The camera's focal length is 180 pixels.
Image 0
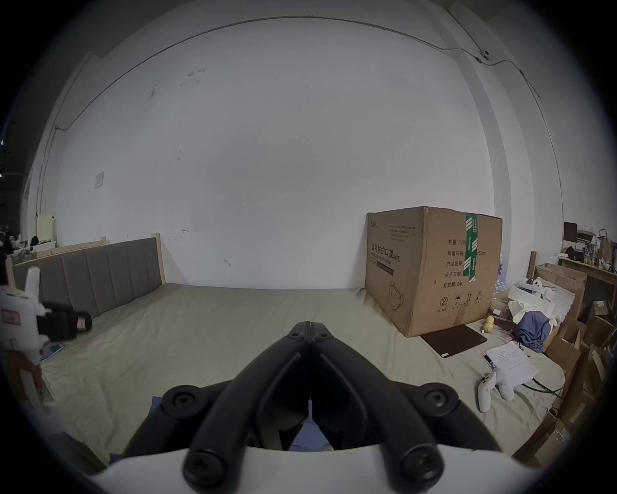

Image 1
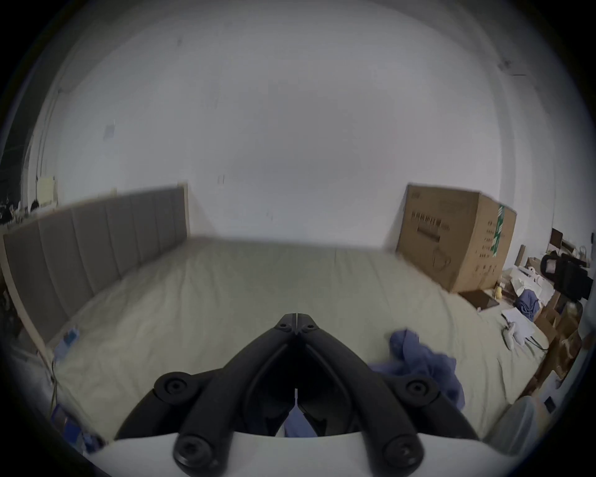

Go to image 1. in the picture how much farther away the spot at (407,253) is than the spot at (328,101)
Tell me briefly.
158 millimetres behind.

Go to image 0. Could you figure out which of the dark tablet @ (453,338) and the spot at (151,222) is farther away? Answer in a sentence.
The spot at (151,222) is the more distant one.

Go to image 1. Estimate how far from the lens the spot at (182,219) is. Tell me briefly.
Looks like 1009 millimetres.

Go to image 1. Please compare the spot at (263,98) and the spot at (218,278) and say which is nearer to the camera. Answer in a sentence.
It's the spot at (218,278).

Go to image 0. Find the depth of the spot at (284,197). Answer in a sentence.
It's roughly 1115 millimetres from the lens.

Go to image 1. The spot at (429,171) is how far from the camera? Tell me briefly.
1011 millimetres.

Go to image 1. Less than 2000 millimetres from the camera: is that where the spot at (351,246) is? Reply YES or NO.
YES

